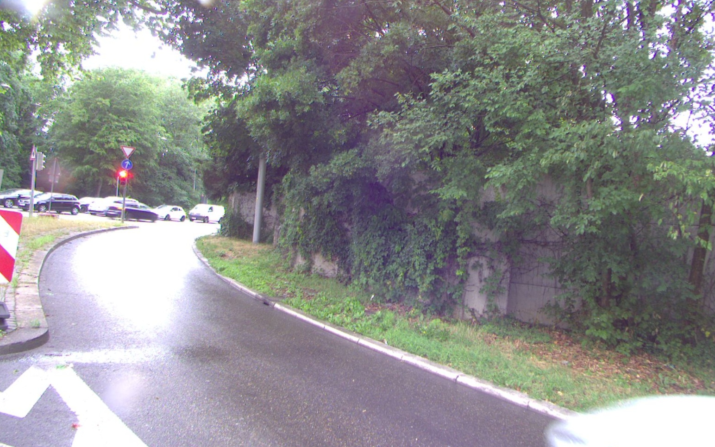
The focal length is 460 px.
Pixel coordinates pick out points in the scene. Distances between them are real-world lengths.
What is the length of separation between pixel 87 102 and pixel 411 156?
58.4 meters

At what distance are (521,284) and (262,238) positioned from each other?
678 inches

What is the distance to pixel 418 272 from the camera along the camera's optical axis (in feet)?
29.1

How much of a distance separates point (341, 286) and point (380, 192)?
250cm

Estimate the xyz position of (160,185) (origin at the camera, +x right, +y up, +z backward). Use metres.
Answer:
(-26.71, 4.96, -64.23)

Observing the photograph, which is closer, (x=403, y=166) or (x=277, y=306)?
(x=403, y=166)

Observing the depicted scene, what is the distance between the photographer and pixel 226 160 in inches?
1009

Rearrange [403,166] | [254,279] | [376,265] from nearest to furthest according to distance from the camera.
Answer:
1. [403,166]
2. [376,265]
3. [254,279]

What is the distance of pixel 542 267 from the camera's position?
32.4 feet

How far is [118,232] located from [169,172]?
45.3m

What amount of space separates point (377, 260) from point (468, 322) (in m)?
2.48

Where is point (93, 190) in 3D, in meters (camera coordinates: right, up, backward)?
(-34.82, 4.15, -62.78)

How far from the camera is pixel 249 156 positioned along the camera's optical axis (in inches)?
1009

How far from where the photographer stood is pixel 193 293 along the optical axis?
10.0 meters

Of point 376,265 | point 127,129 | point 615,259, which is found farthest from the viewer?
point 127,129

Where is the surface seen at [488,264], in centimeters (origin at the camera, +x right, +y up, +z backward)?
(269, -80, -921)

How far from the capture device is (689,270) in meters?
7.81

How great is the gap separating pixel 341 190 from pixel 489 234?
3.14 metres

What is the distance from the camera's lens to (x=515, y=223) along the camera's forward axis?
27.0 ft

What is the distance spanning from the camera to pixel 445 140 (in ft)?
21.4

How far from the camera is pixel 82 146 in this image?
5412 centimetres

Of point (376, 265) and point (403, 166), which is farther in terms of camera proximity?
point (376, 265)
